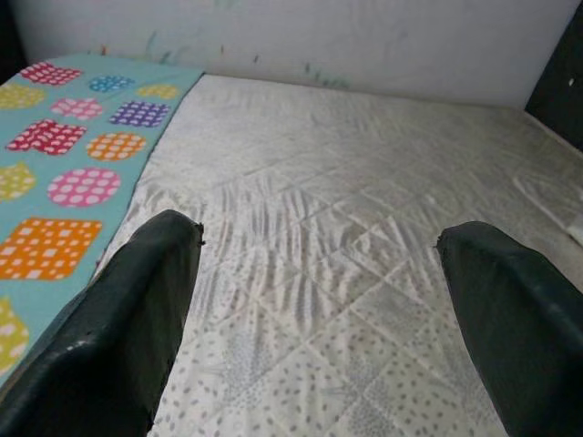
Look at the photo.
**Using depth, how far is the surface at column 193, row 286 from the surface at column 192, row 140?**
33.2 inches

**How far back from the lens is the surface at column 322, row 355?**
19.0 inches

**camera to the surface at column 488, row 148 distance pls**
42.1 inches

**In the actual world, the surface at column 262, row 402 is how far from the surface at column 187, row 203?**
15.7 inches

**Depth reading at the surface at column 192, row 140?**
35.0 inches

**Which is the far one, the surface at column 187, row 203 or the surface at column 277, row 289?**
the surface at column 187, row 203

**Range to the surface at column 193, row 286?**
3.8 inches

